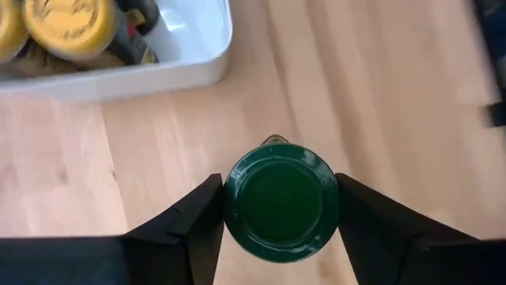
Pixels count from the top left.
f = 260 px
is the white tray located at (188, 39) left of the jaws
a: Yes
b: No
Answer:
a
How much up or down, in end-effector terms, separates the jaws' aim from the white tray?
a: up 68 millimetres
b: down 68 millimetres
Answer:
a
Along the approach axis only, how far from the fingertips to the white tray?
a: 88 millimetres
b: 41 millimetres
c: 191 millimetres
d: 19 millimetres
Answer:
c
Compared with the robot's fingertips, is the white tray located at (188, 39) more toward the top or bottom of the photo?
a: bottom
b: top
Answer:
b
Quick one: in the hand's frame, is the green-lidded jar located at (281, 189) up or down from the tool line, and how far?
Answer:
Up 10 millimetres.
